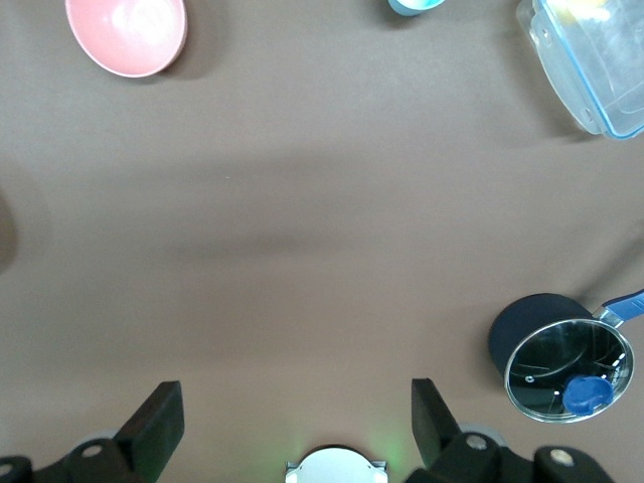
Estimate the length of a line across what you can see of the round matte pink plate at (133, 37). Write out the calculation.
True size: about 13.3 cm
Edges: (76, 38), (184, 38)
Size in the image = 184 - 76 = 108 px
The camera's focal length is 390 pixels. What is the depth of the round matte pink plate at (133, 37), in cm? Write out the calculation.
Depth = focal length * true size / size in the image = 390 * 13.3 / 108 = 48.0 cm
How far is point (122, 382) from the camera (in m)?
0.685
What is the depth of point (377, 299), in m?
0.608
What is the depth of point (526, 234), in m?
0.565
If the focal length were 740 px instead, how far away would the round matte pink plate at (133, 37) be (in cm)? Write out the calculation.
Depth = focal length * true size / size in the image = 740 * 13.3 / 108 = 91.1 cm
